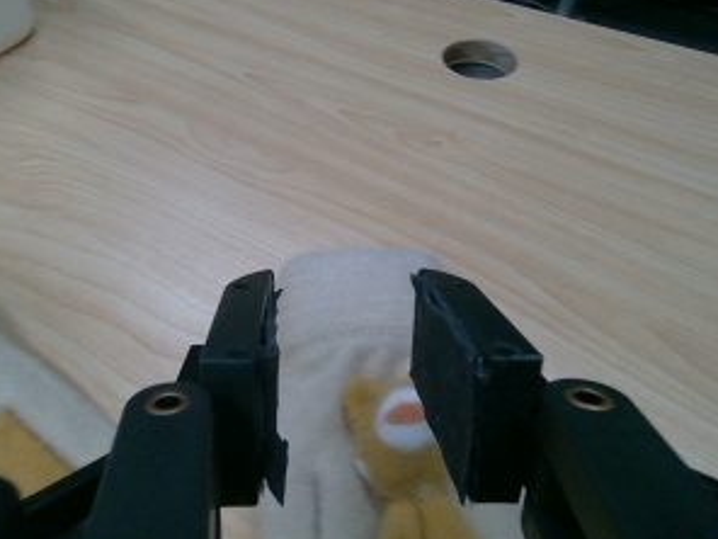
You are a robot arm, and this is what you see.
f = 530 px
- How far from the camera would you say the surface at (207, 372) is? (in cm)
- Roughly 7.3 cm
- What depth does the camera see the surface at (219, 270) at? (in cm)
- Roughly 24.4 cm
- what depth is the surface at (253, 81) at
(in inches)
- Roughly 13.4 in
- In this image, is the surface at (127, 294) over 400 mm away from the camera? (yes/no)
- No
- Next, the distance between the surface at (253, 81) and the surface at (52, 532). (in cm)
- Roughly 32.2 cm
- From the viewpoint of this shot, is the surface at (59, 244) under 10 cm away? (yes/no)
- No
